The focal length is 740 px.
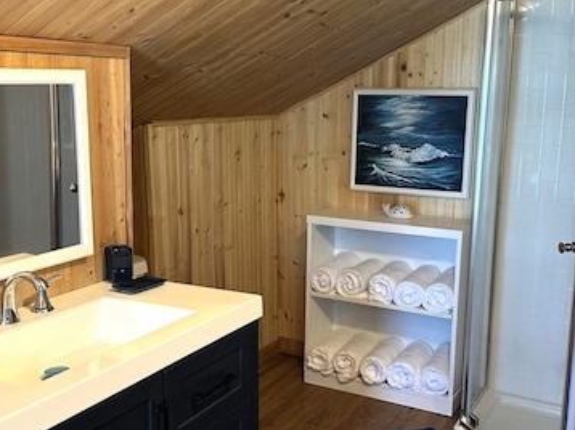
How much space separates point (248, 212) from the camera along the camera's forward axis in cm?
374

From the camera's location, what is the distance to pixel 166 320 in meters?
1.96

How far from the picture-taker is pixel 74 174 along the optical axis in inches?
81.2

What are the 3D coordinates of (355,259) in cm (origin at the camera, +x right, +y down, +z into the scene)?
(34, 22, 374)

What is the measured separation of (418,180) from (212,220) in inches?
39.2

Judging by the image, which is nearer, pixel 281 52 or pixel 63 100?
pixel 63 100

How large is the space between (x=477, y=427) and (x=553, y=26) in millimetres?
1685

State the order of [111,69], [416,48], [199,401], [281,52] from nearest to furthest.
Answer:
[199,401] < [111,69] < [281,52] < [416,48]

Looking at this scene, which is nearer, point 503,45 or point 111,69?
point 111,69

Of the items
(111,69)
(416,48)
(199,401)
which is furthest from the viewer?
(416,48)

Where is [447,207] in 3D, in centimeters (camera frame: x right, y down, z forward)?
(76, -3, 354)

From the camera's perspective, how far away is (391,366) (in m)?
3.44

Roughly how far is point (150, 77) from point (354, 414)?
5.83 ft

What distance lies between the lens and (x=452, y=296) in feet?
10.8

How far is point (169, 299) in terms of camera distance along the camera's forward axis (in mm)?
2025

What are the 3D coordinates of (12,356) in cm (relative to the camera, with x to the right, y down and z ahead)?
(-66, 34, 177)

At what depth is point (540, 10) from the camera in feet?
9.83

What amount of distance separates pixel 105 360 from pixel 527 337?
2.33m

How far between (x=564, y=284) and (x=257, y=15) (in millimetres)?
1782

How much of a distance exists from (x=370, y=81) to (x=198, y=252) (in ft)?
3.88

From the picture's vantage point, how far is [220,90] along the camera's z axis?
301 cm

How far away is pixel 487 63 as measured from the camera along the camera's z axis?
2.99 meters
